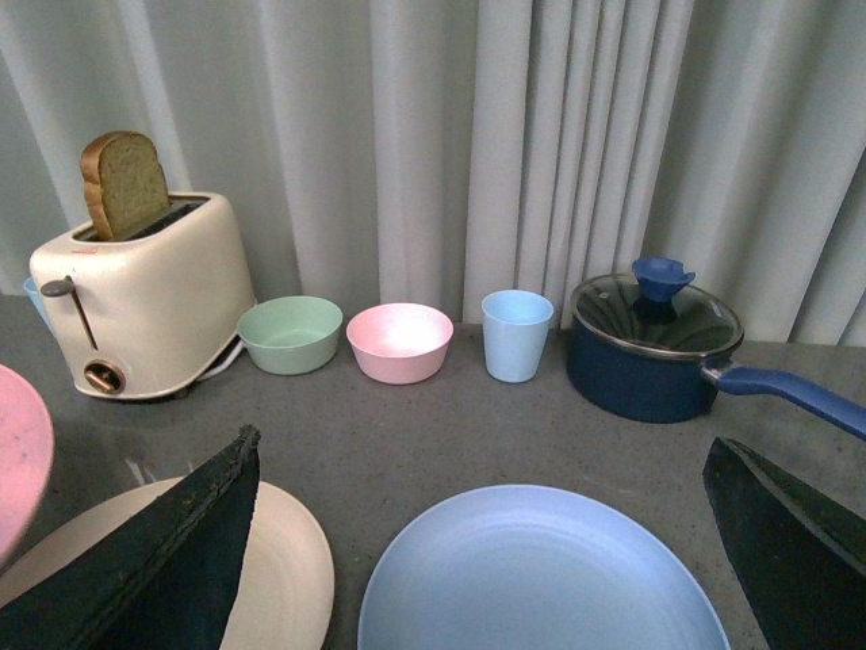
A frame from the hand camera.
<question>For the longest reach from an image edge to the cream-beige plate at pixel (x=280, y=612), should the arm enter from the right or left edge?</question>
<answer>Right</answer>
<question>Which way should a virtual pan shift the view, left or right, so that the cream-beige plate at pixel (x=280, y=612) drifts toward the edge?</question>
<answer>Right</answer>
